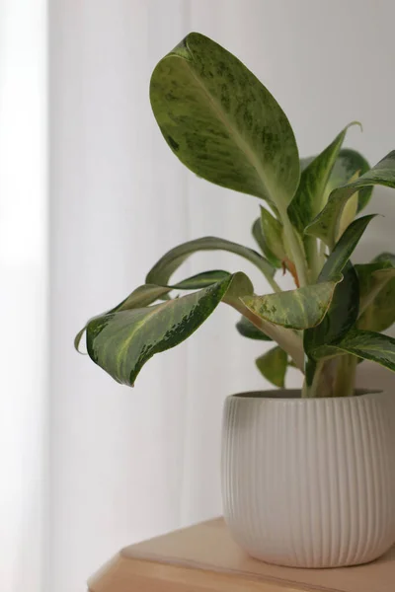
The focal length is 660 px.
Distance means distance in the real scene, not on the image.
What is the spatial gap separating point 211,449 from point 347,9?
2.23 feet

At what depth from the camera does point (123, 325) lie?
21.1 inches

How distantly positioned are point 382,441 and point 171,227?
0.52 metres

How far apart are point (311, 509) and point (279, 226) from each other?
33 cm

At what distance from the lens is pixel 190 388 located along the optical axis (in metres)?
1.03

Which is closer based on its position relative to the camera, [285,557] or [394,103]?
[285,557]

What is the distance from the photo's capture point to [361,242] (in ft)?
3.04

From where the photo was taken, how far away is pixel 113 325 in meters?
0.54

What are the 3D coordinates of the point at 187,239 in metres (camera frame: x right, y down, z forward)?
(-0.02, -0.09, 1.05)

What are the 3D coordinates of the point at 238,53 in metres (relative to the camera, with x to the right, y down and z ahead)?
(0.06, -0.38, 1.04)

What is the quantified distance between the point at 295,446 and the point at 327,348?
0.09 meters

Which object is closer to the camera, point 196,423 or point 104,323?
point 104,323

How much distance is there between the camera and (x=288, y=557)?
24.0 inches

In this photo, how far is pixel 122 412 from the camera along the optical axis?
3.25ft

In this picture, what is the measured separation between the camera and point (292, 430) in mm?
607

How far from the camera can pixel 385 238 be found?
0.91m

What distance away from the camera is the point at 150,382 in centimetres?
101

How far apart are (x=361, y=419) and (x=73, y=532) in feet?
1.73

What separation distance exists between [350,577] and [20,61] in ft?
2.68

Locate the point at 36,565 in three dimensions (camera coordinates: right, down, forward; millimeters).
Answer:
(-228, 381, 934)

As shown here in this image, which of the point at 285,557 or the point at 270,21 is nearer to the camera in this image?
the point at 285,557
